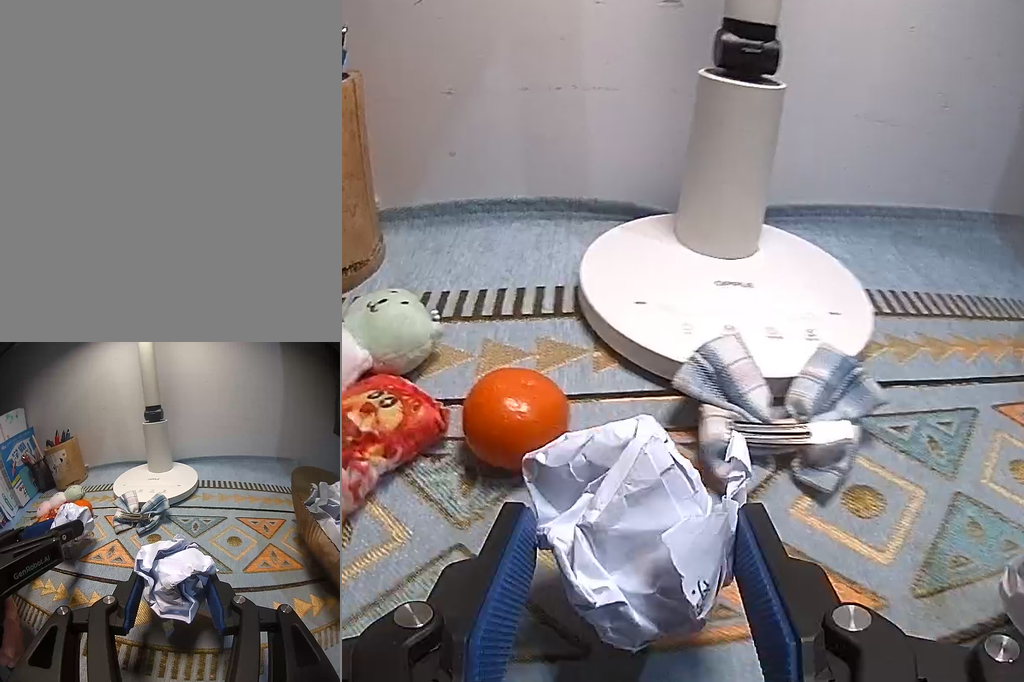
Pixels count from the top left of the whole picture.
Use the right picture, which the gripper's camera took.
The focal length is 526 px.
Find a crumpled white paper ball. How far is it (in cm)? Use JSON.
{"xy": [636, 537], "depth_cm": 10.6}
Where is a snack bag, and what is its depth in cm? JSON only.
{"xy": [345, 465], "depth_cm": 15.9}
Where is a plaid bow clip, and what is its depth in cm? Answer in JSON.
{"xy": [777, 414], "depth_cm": 20.4}
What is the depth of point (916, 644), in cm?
7.0
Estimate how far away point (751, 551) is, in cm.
10.0
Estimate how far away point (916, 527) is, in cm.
17.6
